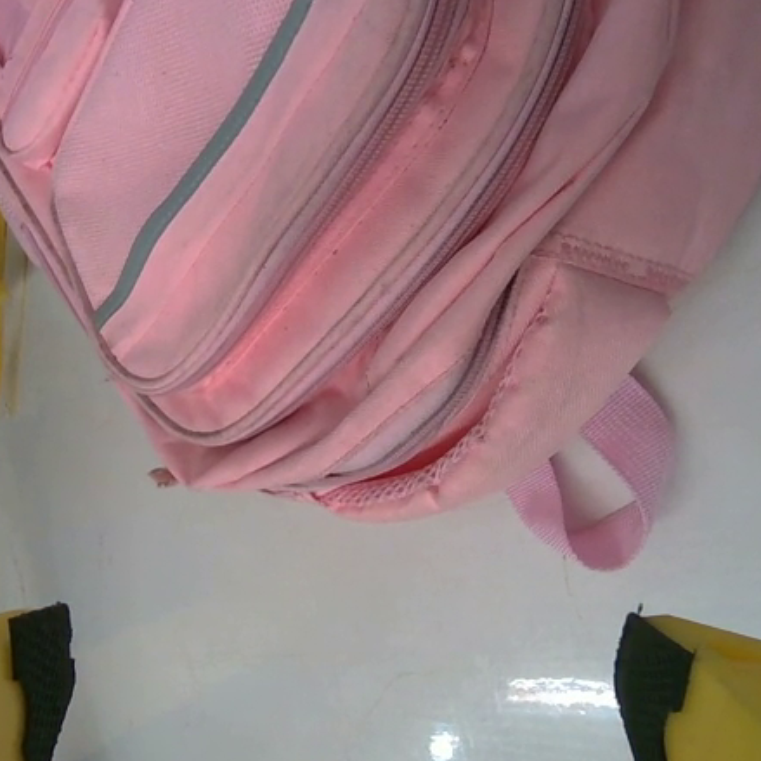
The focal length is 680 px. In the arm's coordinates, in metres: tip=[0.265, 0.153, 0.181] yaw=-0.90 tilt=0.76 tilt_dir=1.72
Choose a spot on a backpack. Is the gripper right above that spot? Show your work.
Backpack: pixel (370, 238)
Where the gripper would land: (663, 463)
Gap right in the picture ≈ -0.069 m
Gap up in the picture ≈ 0.070 m
Picture right, in the arm's axes = (cos(yaw), sin(yaw)) = (cos(-0.90), sin(-0.90)) = (0.622, -0.783)
Picture up, in the arm's axes = (-sin(yaw), cos(yaw)) = (0.783, 0.622)
Move = gap right · picture right + gap up · picture up = -0.069 · (0.622, -0.783) + 0.070 · (0.783, 0.622) = (0.012, 0.098) m
Goal = tip + move = (0.265, 0.153) + (0.012, 0.098) = (0.277, 0.251) m
Length of the move = √(0.012² + 0.098²) = 0.099 m
Lined up (within 0.02 m)? 0.099 ≥ 0.02, so no
